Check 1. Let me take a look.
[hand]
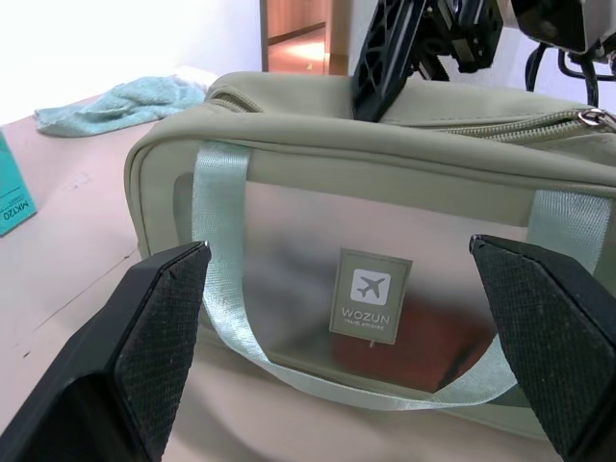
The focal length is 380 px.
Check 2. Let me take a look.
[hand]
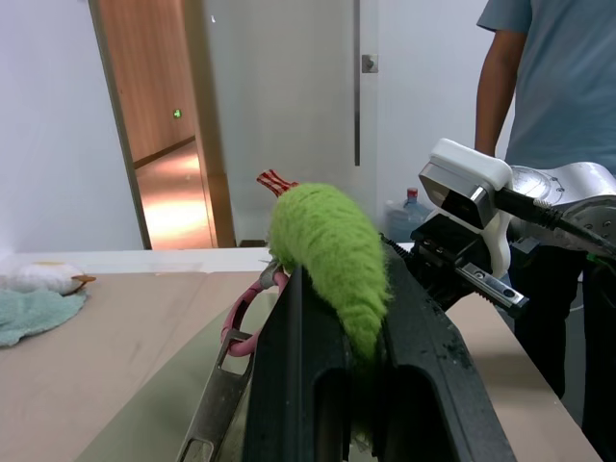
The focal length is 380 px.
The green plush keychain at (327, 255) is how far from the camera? 7.0cm
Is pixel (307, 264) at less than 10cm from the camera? yes
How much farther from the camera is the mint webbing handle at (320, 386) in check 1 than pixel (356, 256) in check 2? 13.0cm
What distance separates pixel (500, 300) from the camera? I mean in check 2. 21.2cm
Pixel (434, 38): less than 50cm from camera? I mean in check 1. yes
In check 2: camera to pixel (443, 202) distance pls 22.0cm
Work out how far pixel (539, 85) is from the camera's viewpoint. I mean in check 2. 73.8cm
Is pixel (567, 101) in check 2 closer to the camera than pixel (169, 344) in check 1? no
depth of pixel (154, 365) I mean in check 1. 6.8cm
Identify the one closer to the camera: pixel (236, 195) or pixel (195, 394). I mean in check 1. pixel (236, 195)
